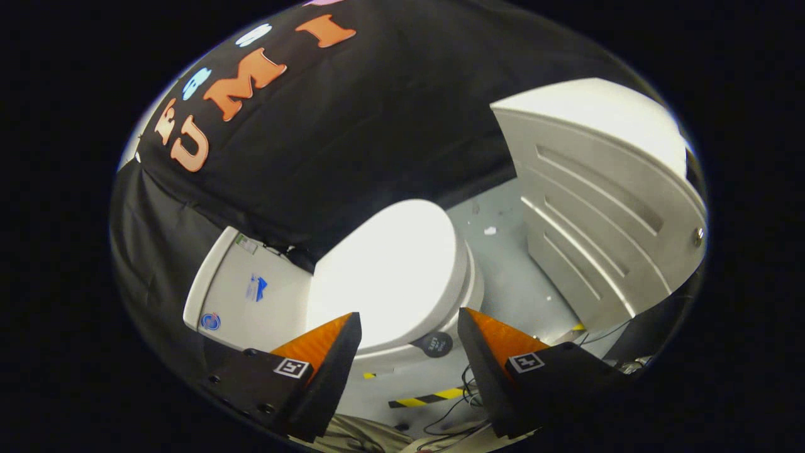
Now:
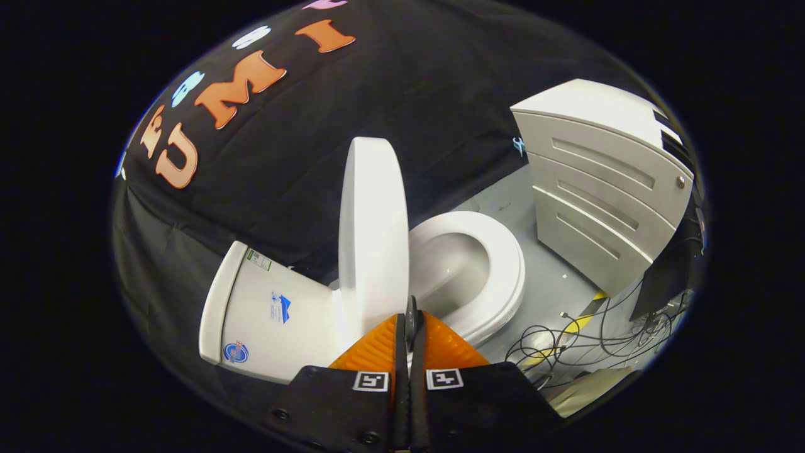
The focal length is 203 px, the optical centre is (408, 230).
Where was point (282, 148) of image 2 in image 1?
[284, 139]
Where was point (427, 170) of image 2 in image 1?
[430, 166]
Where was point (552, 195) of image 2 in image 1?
[539, 211]
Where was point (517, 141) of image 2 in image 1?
hidden
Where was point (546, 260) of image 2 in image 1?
[534, 276]
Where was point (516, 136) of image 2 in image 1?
hidden
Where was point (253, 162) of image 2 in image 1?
[258, 151]
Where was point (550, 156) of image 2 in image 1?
[536, 167]
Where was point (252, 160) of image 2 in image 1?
[257, 149]
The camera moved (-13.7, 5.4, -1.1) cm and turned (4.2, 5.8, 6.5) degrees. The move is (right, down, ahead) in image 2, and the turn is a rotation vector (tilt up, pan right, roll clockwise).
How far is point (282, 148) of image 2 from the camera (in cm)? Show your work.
In image 1: (284, 139)
Lens distortion: too large to triangulate
Depth ≈ 70.2 cm
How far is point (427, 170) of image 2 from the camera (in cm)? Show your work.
In image 1: (430, 166)
Lens distortion: too large to triangulate
Depth ≈ 108.5 cm
